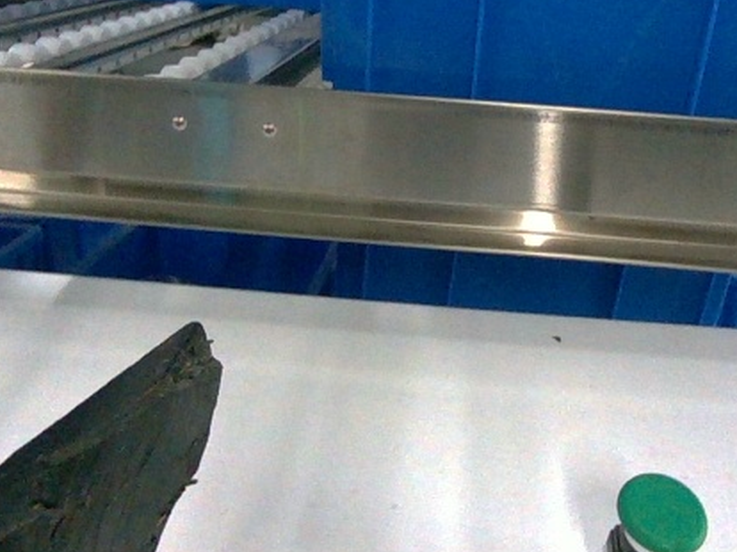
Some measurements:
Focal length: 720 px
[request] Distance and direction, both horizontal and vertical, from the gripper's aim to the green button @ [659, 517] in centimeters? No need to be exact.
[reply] 8 cm right and 20 cm down
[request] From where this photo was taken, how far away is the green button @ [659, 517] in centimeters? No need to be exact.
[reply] 30 cm
